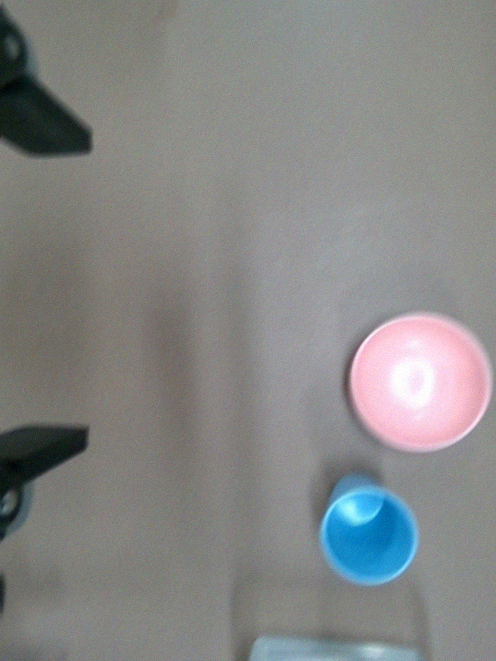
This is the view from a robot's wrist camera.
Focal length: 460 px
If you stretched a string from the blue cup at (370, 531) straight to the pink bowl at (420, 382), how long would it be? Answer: approximately 166mm
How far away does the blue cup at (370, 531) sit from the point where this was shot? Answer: approximately 487mm
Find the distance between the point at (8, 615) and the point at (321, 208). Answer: approximately 620mm
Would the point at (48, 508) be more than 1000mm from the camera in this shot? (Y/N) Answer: N
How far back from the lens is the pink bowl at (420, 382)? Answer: approximately 499mm
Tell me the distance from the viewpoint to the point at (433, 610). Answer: approximately 500mm
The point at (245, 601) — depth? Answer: approximately 526mm
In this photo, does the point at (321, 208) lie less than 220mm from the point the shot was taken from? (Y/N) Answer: N
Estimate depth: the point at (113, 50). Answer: approximately 576mm
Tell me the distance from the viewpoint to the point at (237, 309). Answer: approximately 541mm
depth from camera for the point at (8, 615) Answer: approximately 563mm
